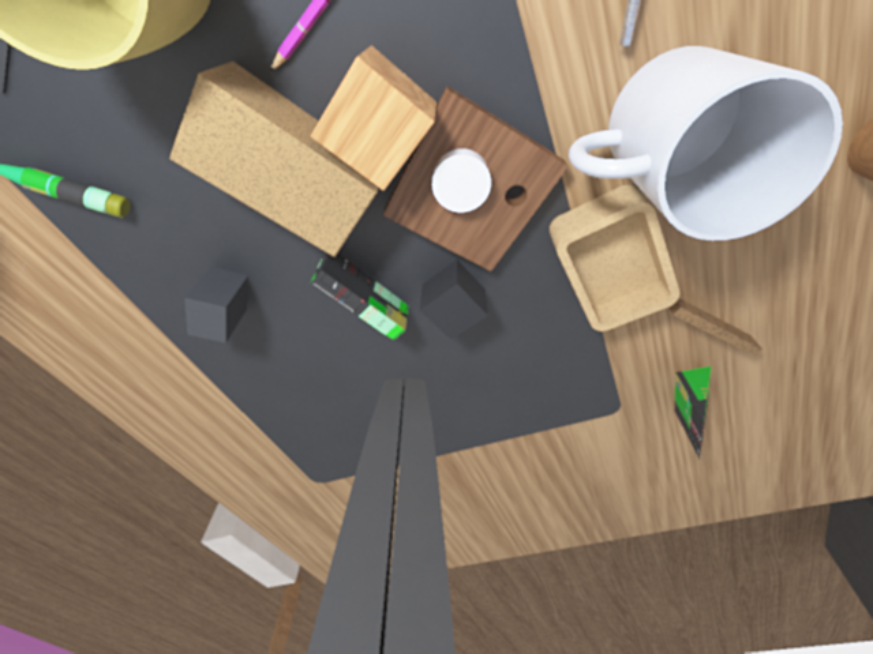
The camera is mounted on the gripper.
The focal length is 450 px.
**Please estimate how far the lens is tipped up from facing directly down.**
approximately 38 degrees

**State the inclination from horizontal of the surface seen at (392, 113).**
approximately 0 degrees

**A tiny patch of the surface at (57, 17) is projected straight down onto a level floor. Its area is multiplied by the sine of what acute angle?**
approximately 4 degrees

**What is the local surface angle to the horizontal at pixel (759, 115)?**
approximately 90 degrees

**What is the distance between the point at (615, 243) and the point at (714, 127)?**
approximately 9.8 cm

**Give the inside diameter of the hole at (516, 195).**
approximately 1.6 cm

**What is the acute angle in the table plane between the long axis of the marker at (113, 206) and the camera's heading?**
approximately 73 degrees

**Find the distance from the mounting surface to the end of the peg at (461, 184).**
approximately 1.3 cm

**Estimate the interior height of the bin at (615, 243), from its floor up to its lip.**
approximately 2.7 cm

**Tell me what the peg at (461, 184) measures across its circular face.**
approximately 4.0 cm

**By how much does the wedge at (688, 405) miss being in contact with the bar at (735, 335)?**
approximately 3.6 cm

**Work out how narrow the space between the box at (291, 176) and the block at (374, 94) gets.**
approximately 0.5 cm

